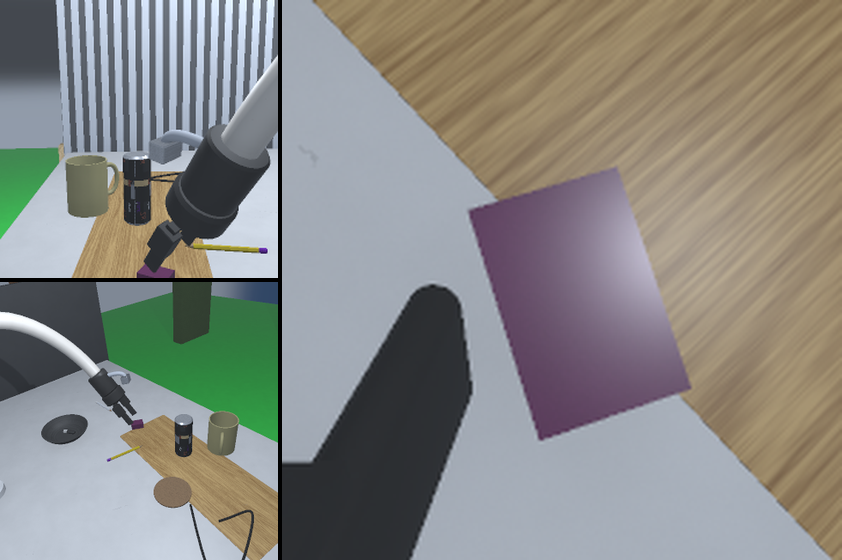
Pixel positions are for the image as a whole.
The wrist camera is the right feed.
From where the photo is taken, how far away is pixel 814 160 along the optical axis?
0.184 m

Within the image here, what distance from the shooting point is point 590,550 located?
175 millimetres

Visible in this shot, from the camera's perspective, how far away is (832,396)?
6.97 inches

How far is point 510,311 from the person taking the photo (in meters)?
0.160

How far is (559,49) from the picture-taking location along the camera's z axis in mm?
188
